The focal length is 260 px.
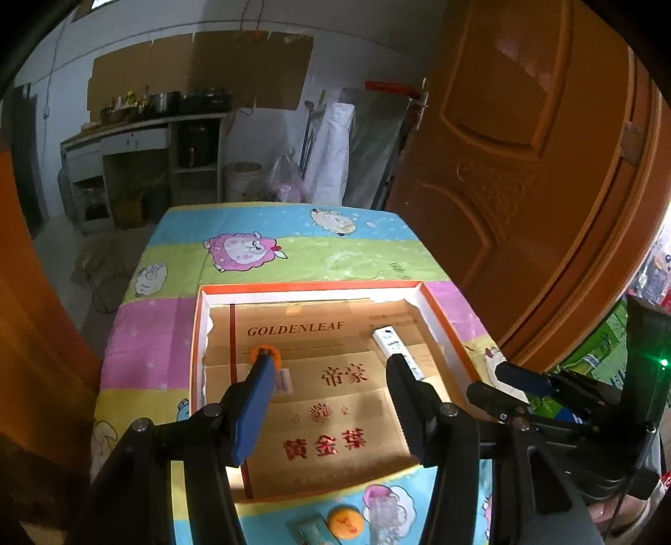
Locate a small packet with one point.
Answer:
(310, 533)

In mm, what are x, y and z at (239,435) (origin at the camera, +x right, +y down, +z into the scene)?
(-30, 46, 69)

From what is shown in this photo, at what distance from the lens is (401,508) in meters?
0.166

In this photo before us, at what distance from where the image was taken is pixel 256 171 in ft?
5.080

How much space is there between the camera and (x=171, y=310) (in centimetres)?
27.3

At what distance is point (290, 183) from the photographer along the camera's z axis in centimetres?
126.2

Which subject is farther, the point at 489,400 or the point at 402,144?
the point at 402,144

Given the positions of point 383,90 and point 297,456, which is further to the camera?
point 383,90

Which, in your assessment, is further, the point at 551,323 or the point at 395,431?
the point at 551,323

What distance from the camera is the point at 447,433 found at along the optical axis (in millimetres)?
67

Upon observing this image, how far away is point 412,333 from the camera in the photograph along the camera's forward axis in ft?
1.059

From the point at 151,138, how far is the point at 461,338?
5.577 feet

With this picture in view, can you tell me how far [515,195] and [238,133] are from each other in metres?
1.840

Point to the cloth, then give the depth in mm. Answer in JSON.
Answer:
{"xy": [268, 251], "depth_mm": 396}

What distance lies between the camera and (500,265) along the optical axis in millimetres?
584

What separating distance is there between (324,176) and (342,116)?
14.43 inches

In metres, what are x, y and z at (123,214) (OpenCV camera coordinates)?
(-1.417, -0.537, 1.257)

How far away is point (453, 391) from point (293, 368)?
190 millimetres

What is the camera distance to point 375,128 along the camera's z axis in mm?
1366
